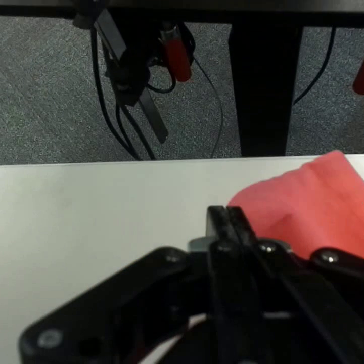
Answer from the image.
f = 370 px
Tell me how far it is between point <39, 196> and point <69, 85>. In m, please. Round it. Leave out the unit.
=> 1.15
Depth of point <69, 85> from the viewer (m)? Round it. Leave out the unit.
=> 1.36
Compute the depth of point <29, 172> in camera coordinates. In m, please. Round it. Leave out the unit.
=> 0.33
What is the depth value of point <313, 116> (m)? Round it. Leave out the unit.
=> 1.11
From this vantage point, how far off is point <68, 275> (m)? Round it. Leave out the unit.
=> 0.29
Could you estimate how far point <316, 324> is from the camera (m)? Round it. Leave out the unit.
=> 0.09
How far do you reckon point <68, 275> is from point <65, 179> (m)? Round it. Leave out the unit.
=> 0.08
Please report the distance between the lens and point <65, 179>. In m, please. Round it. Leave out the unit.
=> 0.32
